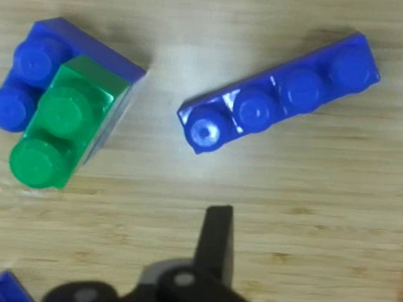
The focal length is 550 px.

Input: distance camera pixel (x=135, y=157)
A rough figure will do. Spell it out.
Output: forty centimetres
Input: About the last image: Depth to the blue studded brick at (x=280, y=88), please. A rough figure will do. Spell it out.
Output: thirty-four centimetres
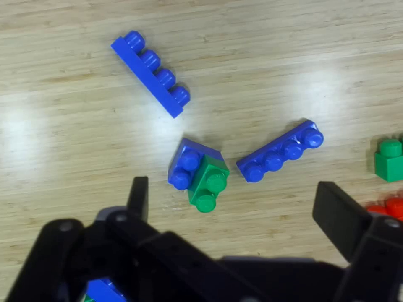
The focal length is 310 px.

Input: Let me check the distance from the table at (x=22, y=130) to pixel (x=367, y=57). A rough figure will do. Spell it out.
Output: fifty-two centimetres
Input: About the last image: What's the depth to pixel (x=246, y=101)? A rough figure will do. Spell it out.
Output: forty-seven centimetres
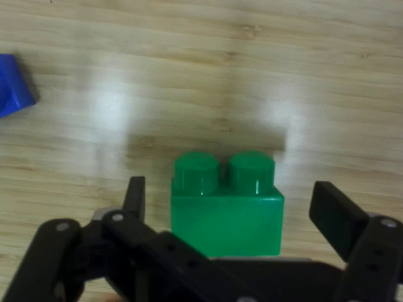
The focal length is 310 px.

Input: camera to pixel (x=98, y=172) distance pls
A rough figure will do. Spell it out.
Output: twenty-one centimetres
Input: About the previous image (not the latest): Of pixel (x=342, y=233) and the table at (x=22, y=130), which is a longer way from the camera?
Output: the table at (x=22, y=130)
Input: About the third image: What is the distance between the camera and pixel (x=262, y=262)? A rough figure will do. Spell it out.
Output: ten centimetres
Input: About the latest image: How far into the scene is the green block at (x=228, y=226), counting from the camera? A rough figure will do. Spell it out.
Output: nineteen centimetres
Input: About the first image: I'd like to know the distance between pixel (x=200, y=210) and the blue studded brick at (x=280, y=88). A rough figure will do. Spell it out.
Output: twelve centimetres
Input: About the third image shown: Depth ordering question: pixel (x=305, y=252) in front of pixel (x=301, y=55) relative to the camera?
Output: no
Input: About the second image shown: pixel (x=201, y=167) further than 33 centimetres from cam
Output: yes
